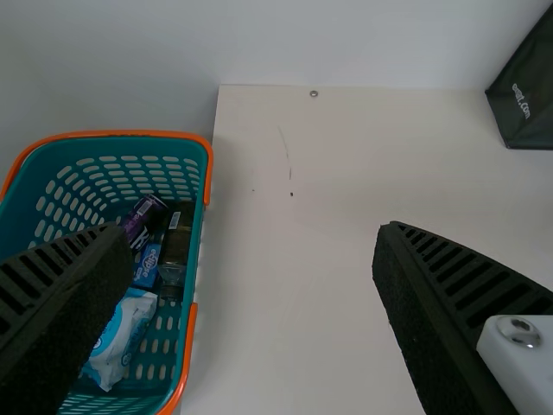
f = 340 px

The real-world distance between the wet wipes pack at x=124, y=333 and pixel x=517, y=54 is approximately 0.736 meters.
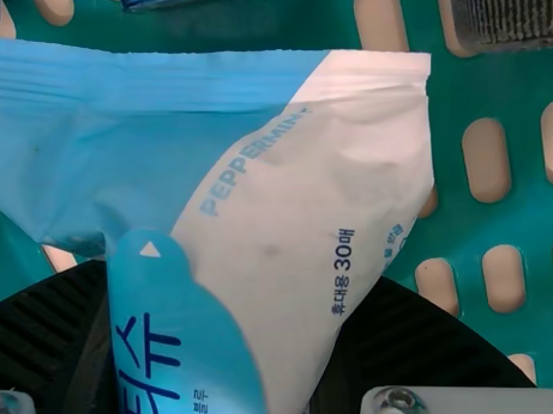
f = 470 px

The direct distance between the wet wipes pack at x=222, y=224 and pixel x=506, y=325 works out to 0.098 meters.
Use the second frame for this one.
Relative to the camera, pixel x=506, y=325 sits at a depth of 0.136 meters.
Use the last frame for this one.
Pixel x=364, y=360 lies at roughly 0.083 meters from the camera.
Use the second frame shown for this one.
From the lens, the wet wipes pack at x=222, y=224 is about 0.082 meters away.
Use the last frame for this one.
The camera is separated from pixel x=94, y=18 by 0.114 meters.
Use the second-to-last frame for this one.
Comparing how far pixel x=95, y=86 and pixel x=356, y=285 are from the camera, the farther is pixel x=95, y=86.
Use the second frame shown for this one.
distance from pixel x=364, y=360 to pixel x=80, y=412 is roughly 0.049 meters
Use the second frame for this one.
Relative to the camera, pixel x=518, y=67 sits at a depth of 0.109 meters.
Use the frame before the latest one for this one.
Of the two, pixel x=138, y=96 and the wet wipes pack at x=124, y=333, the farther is pixel x=138, y=96.
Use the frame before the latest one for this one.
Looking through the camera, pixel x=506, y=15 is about 0.483 meters away.
